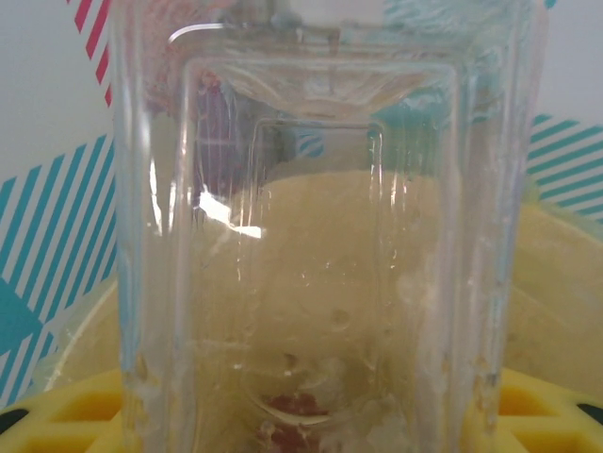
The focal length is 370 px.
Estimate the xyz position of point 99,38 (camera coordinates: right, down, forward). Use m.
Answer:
(-0.099, -0.095, 0.184)

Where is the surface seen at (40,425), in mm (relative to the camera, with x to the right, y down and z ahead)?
(-41, 31, 58)

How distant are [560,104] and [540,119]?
0.011 meters

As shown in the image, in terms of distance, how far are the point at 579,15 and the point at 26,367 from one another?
0.342 meters

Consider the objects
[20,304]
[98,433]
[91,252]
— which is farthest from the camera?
[91,252]

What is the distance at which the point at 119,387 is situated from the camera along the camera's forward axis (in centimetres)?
7.1

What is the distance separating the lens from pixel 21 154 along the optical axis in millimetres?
174

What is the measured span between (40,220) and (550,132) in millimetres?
277

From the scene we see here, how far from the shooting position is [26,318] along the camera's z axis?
8.09 inches

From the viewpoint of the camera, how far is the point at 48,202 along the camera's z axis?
193 mm

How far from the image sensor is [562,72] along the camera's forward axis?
181mm

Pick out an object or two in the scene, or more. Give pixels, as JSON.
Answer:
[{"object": "clear plastic bottle", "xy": [311, 236]}]

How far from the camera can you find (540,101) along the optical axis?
0.192 metres

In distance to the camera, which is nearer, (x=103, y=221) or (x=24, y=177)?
(x=24, y=177)

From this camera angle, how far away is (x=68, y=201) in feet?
0.661

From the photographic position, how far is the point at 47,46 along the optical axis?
0.546 ft

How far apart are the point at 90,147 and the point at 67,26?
5.9cm

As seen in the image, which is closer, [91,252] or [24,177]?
[24,177]
